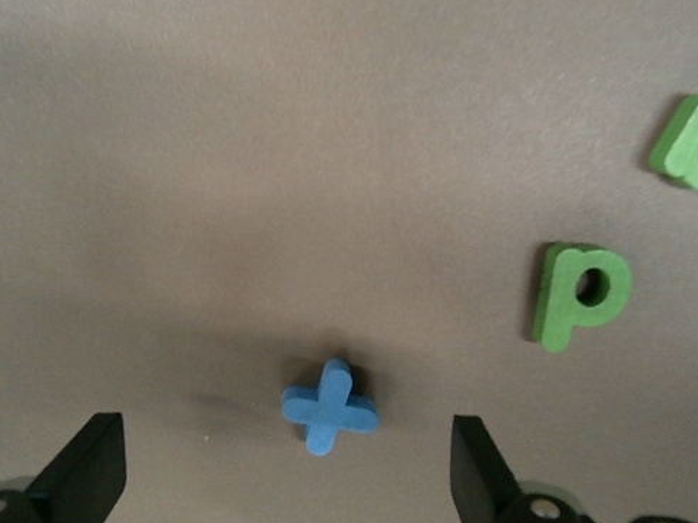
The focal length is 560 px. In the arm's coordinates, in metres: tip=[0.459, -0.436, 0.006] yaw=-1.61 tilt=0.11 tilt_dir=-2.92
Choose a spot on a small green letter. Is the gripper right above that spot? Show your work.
Small green letter: at (565, 308)
Spot straight below the gripper: (289, 422)
Offset right in the picture ≈ 0.083 m
Offset up in the picture ≈ 0.038 m
Picture right, in the arm's axes = (cos(yaw), sin(yaw)) = (cos(-1.61), sin(-1.61)) = (-0.039, -0.999)
Picture up, in the arm's axes = (-sin(yaw), cos(yaw)) = (0.999, -0.039)
Move = offset right · picture right + offset up · picture up = 0.083 · (-0.039, -0.999) + 0.038 · (0.999, -0.039) = (0.035, -0.084) m
New position = tip + move = (0.459, -0.436) + (0.035, -0.084) = (0.494, -0.520) m
Length of the move = √(0.035² + (-0.084)²) = 0.091 m
Lined up (within 0.02 m)? 0.091 ≥ 0.02, so no
